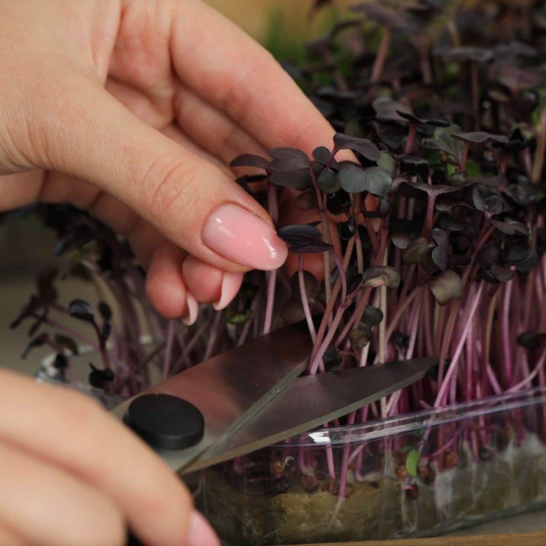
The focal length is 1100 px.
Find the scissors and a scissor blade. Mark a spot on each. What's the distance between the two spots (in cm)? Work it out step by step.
Scissors: at (254, 399), depth ≈ 24.5 cm
Scissor blade: at (314, 406), depth ≈ 25.2 cm
Offset across the image ≈ 1.4 cm
Depth offset = 25.2 − 24.5 = 0.7 cm
Total distance = √(offset across the image² + depth offset²) = √(1.4² + 0.7²) = 1.6 cm
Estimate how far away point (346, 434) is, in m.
0.257
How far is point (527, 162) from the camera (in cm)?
30.8
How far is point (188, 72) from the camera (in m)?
0.315
